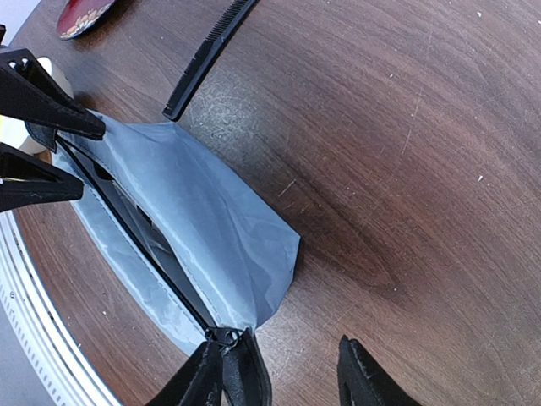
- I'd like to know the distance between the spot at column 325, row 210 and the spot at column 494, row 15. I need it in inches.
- Measured point to point, the spot at column 325, row 210 and the spot at column 494, row 15 are 10.6 in apart.
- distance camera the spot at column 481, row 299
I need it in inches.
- The spot at column 481, row 299 is at a depth of 6.6 in.
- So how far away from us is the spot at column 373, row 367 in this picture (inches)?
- The camera is separated from the spot at column 373, row 367 by 2.7 in.
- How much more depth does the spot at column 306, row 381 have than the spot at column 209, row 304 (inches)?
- With the spot at column 209, row 304 set to zero depth, the spot at column 306, row 381 sits at 2.9 in.
